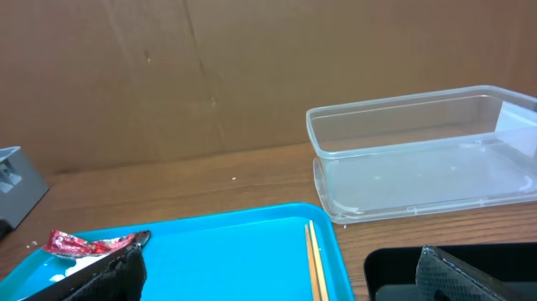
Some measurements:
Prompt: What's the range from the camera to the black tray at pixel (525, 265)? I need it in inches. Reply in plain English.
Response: In camera coordinates, the black tray has a depth of 10.1 in.

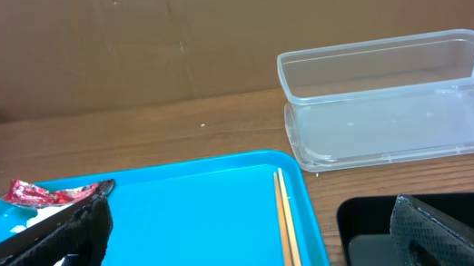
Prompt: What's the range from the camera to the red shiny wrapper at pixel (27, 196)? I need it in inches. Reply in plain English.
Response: In camera coordinates, the red shiny wrapper has a depth of 14.5 in.

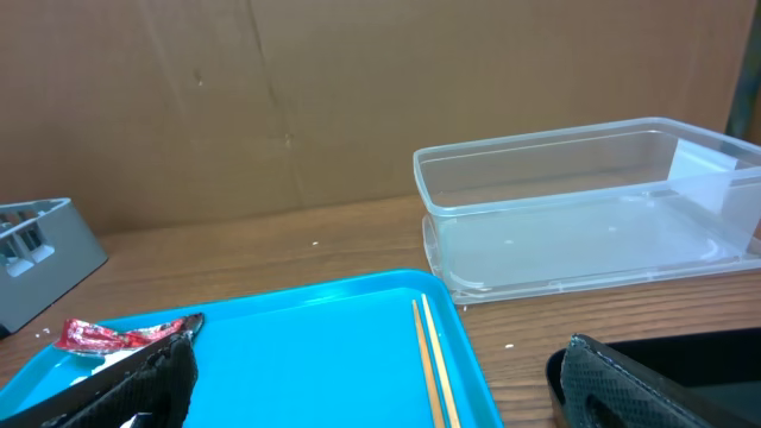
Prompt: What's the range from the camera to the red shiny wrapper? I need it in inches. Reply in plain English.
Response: In camera coordinates, the red shiny wrapper has a depth of 14.4 in.

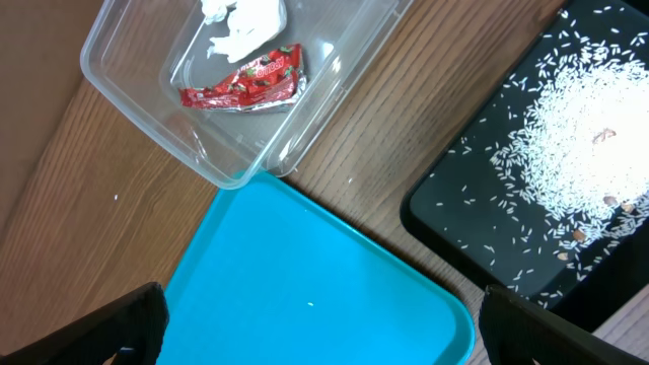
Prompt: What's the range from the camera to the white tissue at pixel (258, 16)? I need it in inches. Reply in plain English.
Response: In camera coordinates, the white tissue at pixel (258, 16) has a depth of 12.1 in.

